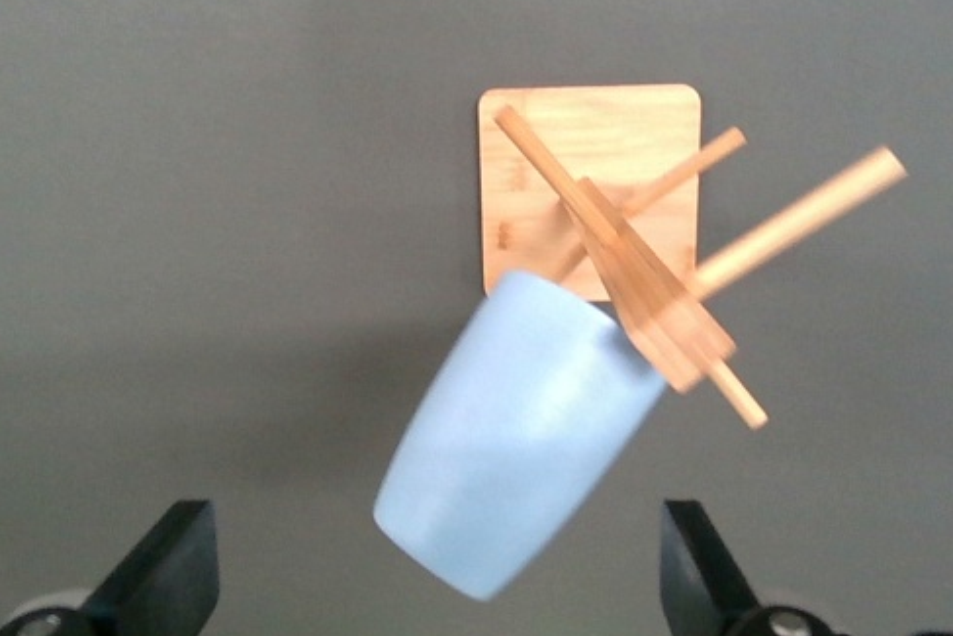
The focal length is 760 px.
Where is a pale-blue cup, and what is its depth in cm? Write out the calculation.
Position in the image: (539, 394)
Edges: (416, 558), (600, 311)
Apparent size = sqrt((600 - 416)^2 + (558 - 311)^2) = 308 px
Real size ≈ 10.8 cm
Depth = focal length * real size / apparent size = 760 * 10.8 / 308 = 26.6 cm
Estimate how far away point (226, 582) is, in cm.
65.2
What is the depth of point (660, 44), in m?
0.546
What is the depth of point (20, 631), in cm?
10.3
